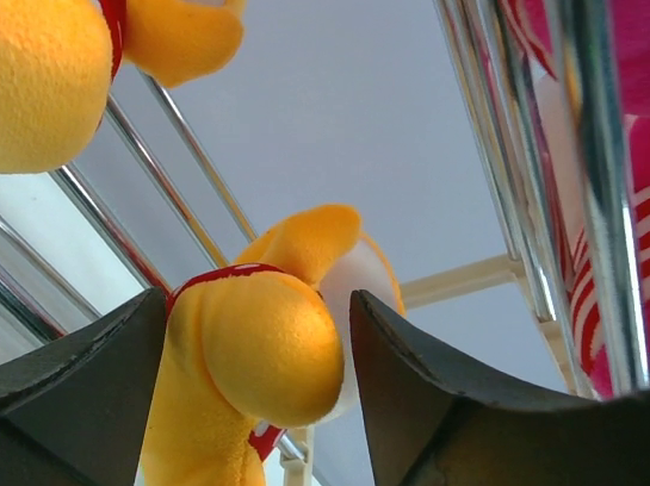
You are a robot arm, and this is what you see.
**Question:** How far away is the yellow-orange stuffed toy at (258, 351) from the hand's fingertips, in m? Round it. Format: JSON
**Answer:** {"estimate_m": 0.03}

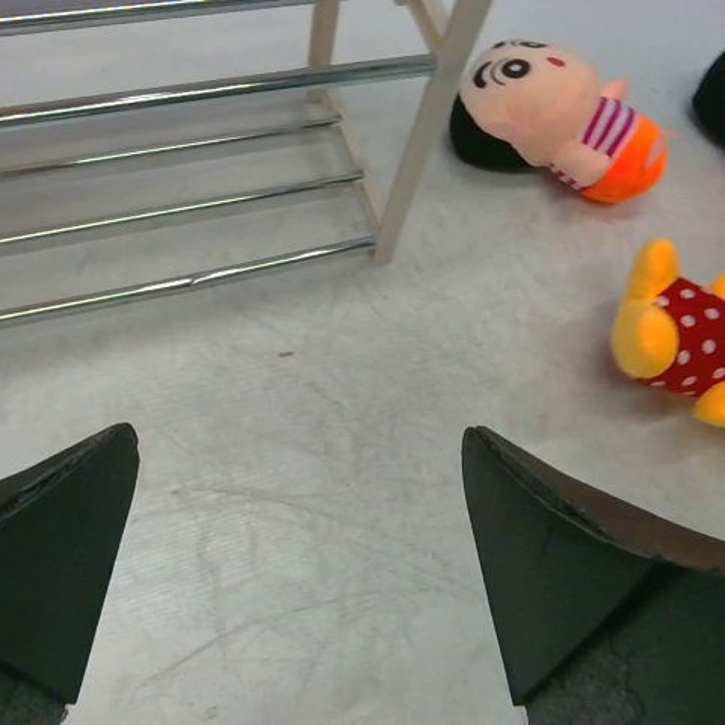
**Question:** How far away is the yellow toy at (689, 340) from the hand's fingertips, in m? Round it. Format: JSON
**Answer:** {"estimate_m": 0.33}

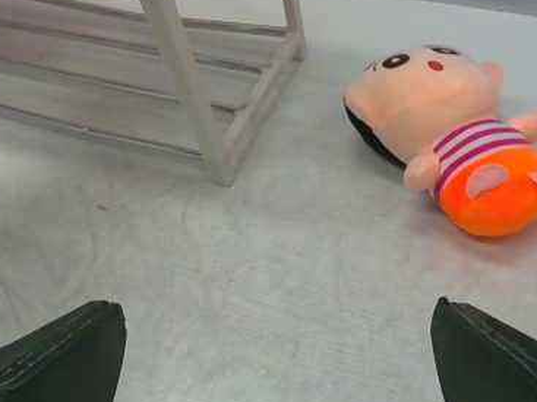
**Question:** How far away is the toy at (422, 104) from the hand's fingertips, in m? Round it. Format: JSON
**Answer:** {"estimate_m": 0.31}

